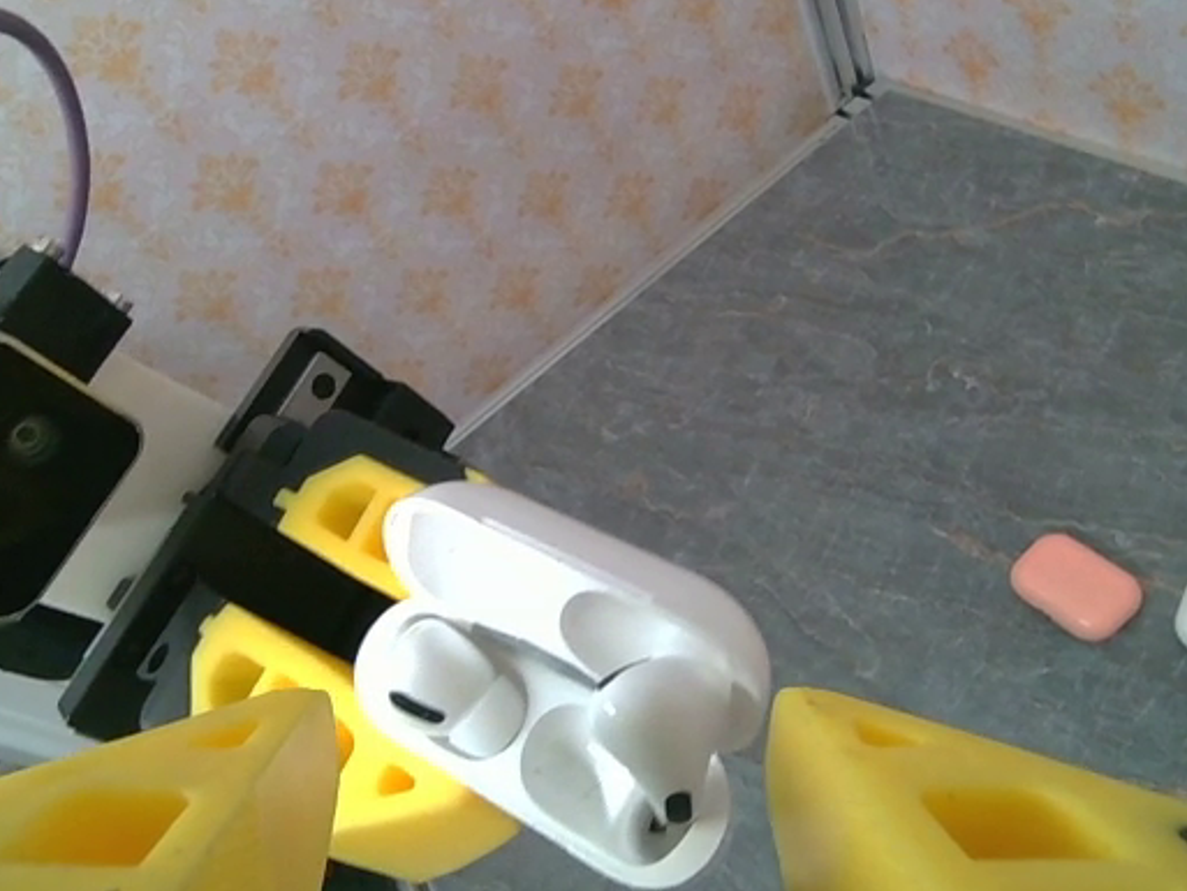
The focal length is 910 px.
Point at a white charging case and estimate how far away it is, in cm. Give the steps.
Location: (563, 602)
Opposite edges: (498, 804), (616, 540)
Apparent size = √((616 - 498)² + (804 - 540)²) = 289 px
Actual size ≈ 4.1 cm
Distance from the camera = focal length · actual size / apparent size = 910 · 4.1 / 289 = 12.9 cm
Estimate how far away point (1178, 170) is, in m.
0.65
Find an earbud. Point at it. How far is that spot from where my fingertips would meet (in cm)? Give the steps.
Where the fingertips would meet: pixel (552, 728), depth ≈ 9.3 cm
Earbud: pixel (450, 686), depth ≈ 12.7 cm
Forward = object depth - fingertip depth = 12.7 - 9.3 = 3.4 cm
Right of the fingertips ≈ -1.4 cm
Down from the fingertips ≈ 0.7 cm
Total distance = √(forward² + right² + down²) = √(3.4² + (-1.4)² + 0.7²) = 3.7 cm
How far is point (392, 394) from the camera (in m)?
0.21
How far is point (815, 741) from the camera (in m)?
0.08
